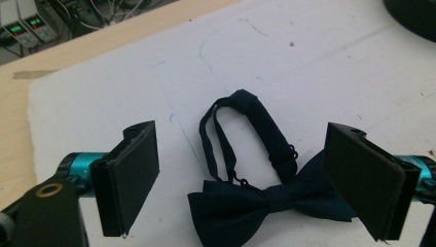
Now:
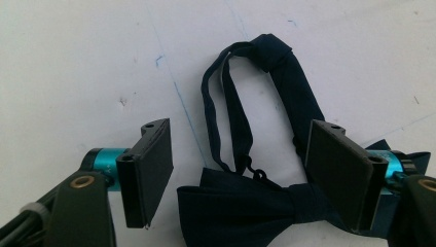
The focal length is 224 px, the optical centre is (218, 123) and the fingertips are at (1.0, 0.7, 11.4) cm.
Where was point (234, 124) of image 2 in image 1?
[224, 151]
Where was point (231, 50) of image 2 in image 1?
[217, 104]
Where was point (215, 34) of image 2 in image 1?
[207, 95]
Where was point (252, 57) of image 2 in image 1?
[232, 106]
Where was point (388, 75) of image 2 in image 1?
[335, 103]
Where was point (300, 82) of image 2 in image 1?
[266, 118]
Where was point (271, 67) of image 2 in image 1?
[245, 110]
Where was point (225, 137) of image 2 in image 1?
[220, 162]
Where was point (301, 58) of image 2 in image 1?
[268, 101]
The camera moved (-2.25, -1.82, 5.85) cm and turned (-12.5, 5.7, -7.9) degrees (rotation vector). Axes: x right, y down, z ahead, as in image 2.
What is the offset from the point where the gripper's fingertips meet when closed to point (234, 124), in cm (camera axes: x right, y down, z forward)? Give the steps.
Match in image 1: (224, 151)
Lens distortion: small
Corrected for the turn = (224, 151) rotated by (12.5, -5.7, 7.9) degrees = (201, 101)
Parallax in x = 201 − 234 = -33 px
Pixels from centre = 201 − 218 = -17 px
Depth = (focal length × move right − pixels from centre × move ahead) ÷ parallax = (224 × (-2.25) − (-17) × 5.85) ÷ (-33) = (-504 − (-99.45)) ÷ (-33) = -404.55 ÷ (-33) = 12.3 cm
Right of the camera = (x − centre x) × depth ÷ focal length = (234 − 218) × 12.3 ÷ 224 = 0.9 cm
Down from the camera = (y − centre y) × depth ÷ focal length = (124 − 123) × 12.3 ÷ 224 = 0.1 cm
Offset = (right, down, depth) − fingertips = (0.9, 0.1, 12.3) − (1.0, 0.7, 11.4) = (-0.1, -0.6, 0.9) cm
Between the fingers? maybe
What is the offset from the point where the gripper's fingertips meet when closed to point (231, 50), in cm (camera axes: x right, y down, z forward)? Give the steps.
Match in image 1: (217, 104)
Lens distortion: small
Corrected for the turn = (217, 104) rotated by (12.5, -5.7, 7.9) degrees = (200, 51)
Parallax in x = 200 − 231 = -31 px
Pixels from centre = 200 − 218 = -18 px
Depth = (focal length × move right − pixels from centre × move ahead) ÷ parallax = (224 × (-2.25) − (-18) × 5.85) ÷ (-31) = (-504 − (-105.3)) ÷ (-31) = -398.7 ÷ (-31) = 12.9 cm
Right of the camera = (x − centre x) × depth ÷ focal length = (231 − 218) × 12.9 ÷ 224 = 0.7 cm
Down from the camera = (y − centre y) × depth ÷ focal length = (50 − 123) × 12.9 ÷ 224 = -4.2 cm
Offset = (right, down, depth) − fingertips = (0.7, -4.2, 12.9) − (1.0, 0.7, 11.4) = (-0.3, -4.9, 1.5) cm
Between the fingers? no
